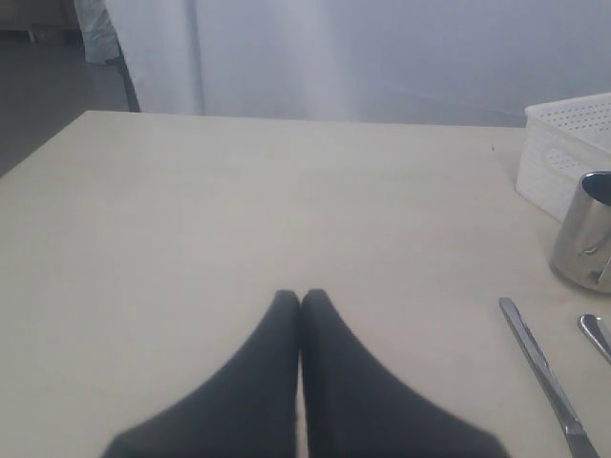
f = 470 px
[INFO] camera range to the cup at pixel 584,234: 360 mm.
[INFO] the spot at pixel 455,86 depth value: 923 mm.
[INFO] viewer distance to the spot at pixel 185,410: 63 mm.
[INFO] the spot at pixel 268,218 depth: 471 mm.
